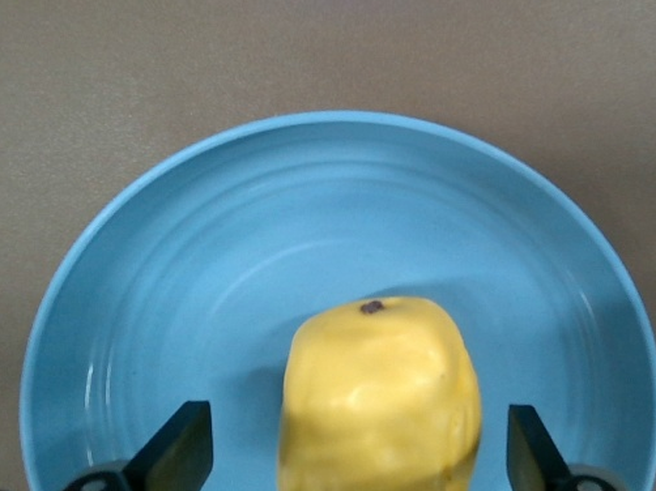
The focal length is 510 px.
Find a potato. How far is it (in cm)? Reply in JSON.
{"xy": [380, 419], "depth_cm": 13.3}
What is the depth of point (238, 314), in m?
0.172
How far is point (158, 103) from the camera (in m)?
0.167
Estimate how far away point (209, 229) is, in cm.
16.3
